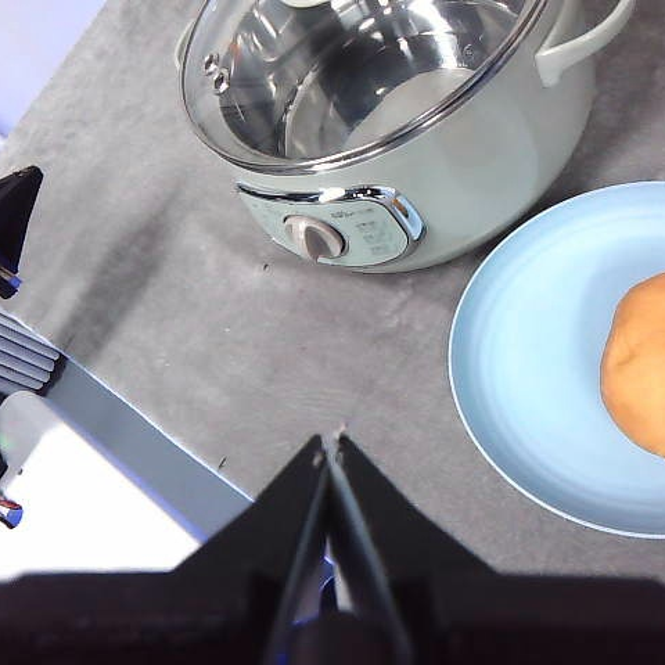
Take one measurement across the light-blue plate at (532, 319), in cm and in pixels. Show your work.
Physical size ≈ 19.8 cm
Edges: (605, 189), (605, 529)
Size in pixels = 529 - 189 = 340 px
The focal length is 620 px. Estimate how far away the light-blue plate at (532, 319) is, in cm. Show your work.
Depth = focal length * physical size / size in pixels = 620 * 19.8 / 340 = 36.1 cm
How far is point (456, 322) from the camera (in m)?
0.390
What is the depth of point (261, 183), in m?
0.376
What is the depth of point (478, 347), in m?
0.391
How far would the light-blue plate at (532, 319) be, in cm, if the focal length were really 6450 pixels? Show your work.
Depth = focal length * physical size / size in pixels = 6450 * 19.8 / 340 = 375.6 cm
